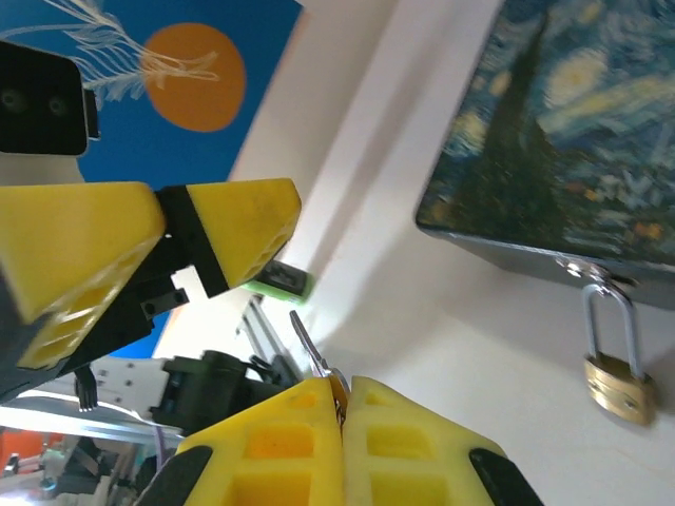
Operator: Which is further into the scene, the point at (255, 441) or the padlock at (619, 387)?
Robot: The padlock at (619, 387) is the more distant one.
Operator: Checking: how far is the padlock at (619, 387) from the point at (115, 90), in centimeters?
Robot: Looks like 70.0 centimeters.
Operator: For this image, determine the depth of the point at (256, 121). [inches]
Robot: 28.0 inches or so.
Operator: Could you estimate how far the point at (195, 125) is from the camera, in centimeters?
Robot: The depth is 67.3 centimeters.
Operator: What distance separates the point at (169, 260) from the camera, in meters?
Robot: Looks like 0.210 meters.
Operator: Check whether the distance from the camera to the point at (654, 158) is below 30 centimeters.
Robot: Yes.
